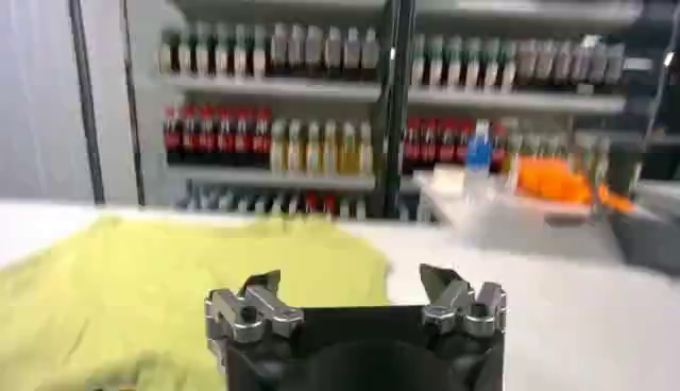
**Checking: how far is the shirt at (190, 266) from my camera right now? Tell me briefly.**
Its depth is about 1.4 feet.

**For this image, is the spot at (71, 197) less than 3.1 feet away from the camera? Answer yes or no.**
No

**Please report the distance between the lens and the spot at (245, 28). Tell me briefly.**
About 4.3 feet.

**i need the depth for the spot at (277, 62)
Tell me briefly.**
Depth: 4.4 feet.

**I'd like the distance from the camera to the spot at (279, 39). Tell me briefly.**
Close to 4.2 feet.

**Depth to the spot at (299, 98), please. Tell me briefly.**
Close to 4.5 feet.

